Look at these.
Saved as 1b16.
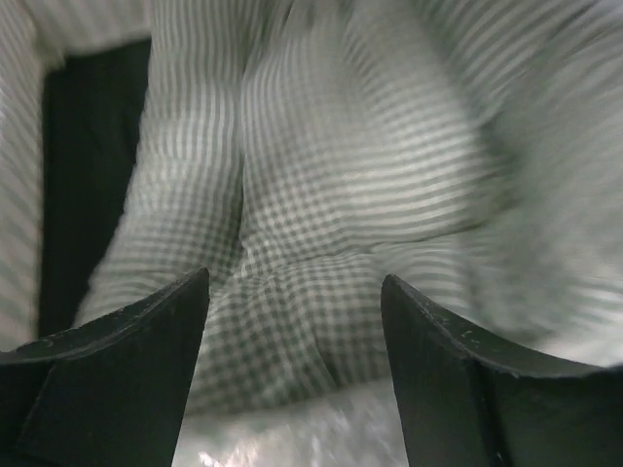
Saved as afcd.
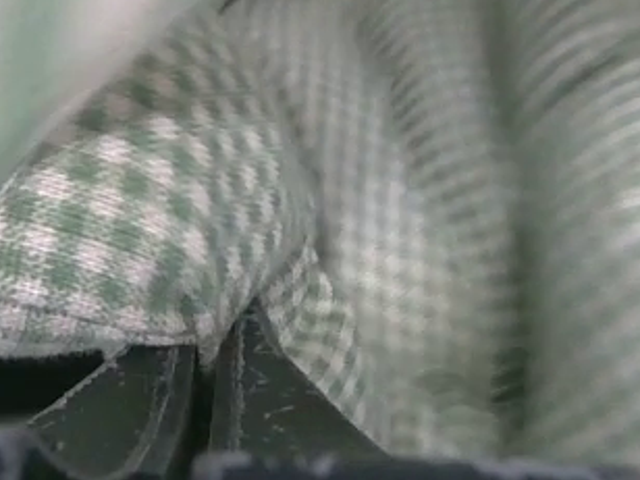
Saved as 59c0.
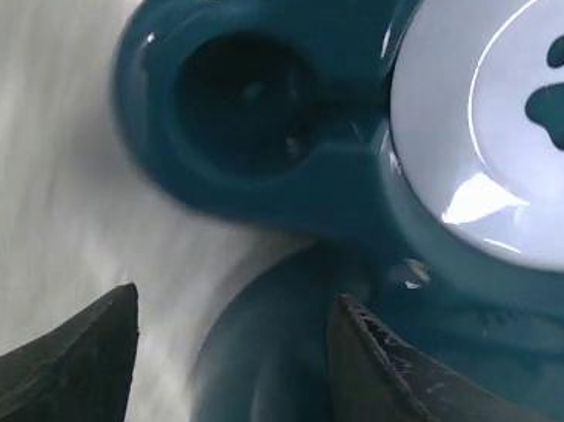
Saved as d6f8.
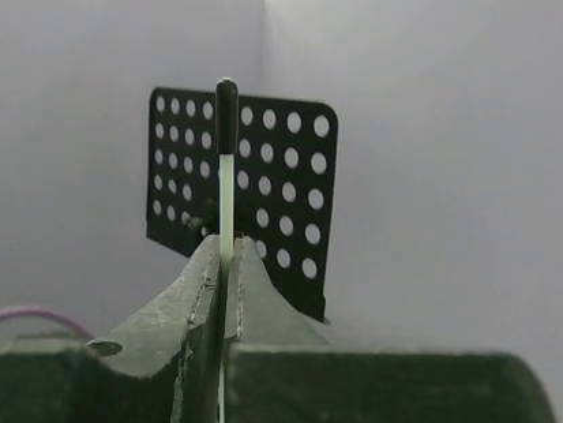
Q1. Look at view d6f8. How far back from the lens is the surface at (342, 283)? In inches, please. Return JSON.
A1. {"value_in": 34}

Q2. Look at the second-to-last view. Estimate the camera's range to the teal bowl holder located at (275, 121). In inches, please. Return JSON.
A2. {"value_in": 6}

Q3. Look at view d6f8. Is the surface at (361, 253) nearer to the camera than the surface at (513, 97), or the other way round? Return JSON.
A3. {"value": "surface at (513, 97)"}

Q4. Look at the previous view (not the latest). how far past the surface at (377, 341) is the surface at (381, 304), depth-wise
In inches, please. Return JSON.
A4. {"value_in": 2}

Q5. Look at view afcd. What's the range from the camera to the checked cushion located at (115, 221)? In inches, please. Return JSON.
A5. {"value_in": 4}

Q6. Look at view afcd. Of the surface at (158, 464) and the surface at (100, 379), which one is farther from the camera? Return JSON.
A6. {"value": "surface at (100, 379)"}

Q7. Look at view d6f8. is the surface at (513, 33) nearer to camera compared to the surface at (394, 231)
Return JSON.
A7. {"value": true}

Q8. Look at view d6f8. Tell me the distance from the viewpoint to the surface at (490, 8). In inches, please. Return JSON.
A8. {"value_in": 25}

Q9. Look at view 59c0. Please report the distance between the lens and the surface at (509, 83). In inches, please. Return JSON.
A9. {"value_in": 5}

